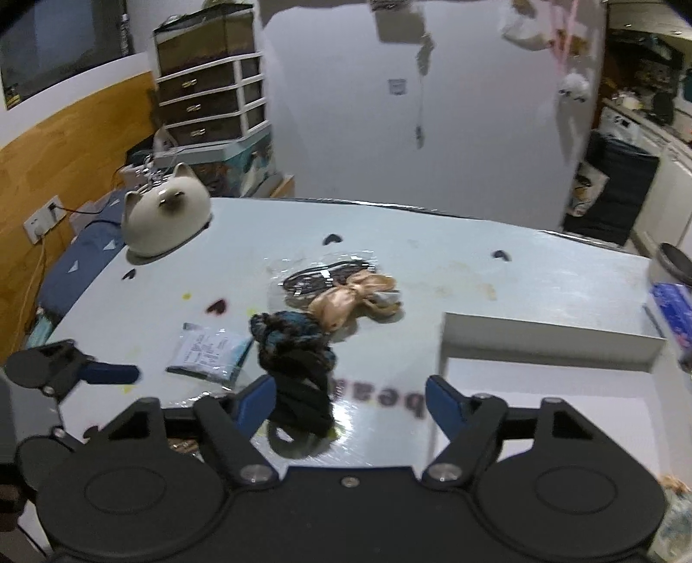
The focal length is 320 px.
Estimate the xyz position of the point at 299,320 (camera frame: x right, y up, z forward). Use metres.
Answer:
(-0.050, -0.018, 0.301)

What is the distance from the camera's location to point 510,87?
77.3cm

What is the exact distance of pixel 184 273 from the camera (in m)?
0.455

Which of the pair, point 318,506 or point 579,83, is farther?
point 579,83

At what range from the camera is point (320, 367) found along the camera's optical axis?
0.934ft

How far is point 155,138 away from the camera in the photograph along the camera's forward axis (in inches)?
40.31

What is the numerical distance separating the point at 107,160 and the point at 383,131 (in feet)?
3.465

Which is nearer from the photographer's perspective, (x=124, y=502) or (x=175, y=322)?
(x=124, y=502)

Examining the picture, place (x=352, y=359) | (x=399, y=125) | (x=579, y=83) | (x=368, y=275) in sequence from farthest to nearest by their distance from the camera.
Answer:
(x=399, y=125) > (x=579, y=83) > (x=368, y=275) > (x=352, y=359)

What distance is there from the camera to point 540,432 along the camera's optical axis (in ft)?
0.218

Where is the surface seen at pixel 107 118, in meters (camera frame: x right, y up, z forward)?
(-0.934, 0.693, 0.805)

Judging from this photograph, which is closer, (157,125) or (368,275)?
(368,275)

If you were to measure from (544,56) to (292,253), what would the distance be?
3.273 feet

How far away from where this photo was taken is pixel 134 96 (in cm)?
89.3

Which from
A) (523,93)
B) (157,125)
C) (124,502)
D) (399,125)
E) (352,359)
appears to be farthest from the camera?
(157,125)

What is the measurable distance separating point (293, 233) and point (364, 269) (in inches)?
6.52

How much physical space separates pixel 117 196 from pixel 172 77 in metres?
0.444

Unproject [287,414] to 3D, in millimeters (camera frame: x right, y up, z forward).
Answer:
(-56, -96, 258)

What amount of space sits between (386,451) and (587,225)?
4.291ft

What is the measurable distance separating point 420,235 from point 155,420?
0.473 meters

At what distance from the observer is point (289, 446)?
27.5 centimetres

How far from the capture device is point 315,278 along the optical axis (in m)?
0.400

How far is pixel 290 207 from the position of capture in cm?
57.2
